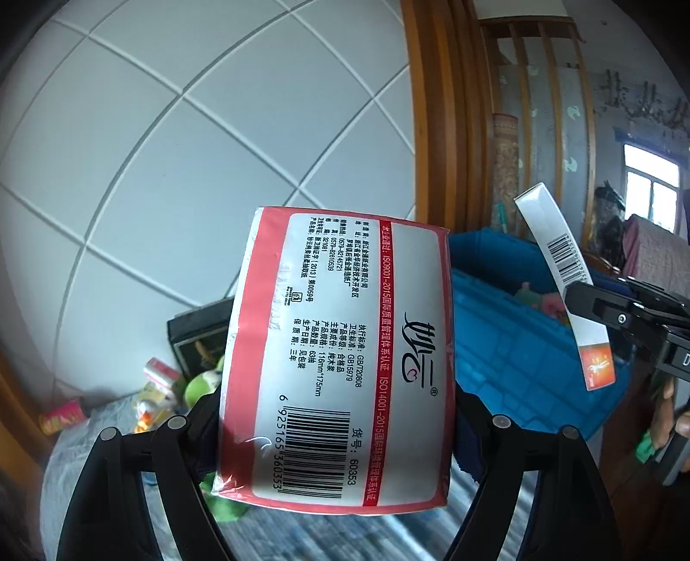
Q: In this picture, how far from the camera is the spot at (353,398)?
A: 8cm
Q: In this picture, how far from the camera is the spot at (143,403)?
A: 42cm
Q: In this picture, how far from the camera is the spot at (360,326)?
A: 9cm
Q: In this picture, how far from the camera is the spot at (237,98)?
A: 50cm
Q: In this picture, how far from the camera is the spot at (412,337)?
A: 9cm
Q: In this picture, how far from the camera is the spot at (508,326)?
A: 34cm
